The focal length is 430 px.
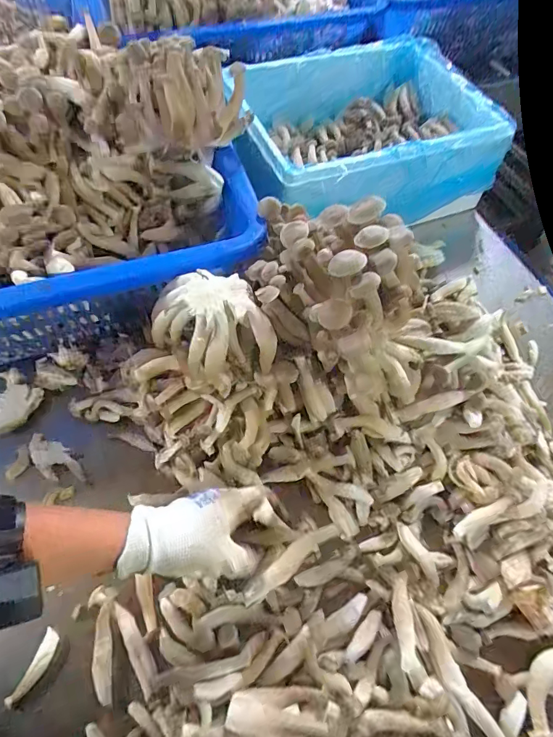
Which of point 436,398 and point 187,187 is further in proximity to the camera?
point 187,187

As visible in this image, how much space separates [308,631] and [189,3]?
1.067 metres

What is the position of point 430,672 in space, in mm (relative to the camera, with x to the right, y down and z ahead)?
(145, 286, 406)

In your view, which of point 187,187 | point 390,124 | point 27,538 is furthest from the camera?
point 390,124

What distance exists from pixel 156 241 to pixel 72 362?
19.8cm

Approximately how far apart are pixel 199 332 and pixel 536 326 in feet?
1.744

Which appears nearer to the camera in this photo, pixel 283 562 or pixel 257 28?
pixel 283 562

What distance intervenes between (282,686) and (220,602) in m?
0.091

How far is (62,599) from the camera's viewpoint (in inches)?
17.39

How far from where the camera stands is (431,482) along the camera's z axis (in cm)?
48.8

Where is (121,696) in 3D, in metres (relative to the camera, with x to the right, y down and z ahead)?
(-0.150, 0.319, 0.419)

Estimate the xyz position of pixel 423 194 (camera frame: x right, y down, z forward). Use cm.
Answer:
(23.0, -27.3, 67.4)

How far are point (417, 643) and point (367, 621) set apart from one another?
4.9cm

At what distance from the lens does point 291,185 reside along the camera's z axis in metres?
0.589

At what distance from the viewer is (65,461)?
51.0cm

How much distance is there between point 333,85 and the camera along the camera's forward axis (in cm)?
81.7

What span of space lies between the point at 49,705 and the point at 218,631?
0.174 m

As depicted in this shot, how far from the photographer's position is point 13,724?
397 mm

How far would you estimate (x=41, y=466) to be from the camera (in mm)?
497

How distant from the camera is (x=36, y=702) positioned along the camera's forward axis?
406mm

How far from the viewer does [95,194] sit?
1.764ft

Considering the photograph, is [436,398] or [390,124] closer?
[436,398]

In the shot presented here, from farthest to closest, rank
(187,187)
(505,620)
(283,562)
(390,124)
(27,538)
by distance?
(390,124)
(187,187)
(505,620)
(283,562)
(27,538)
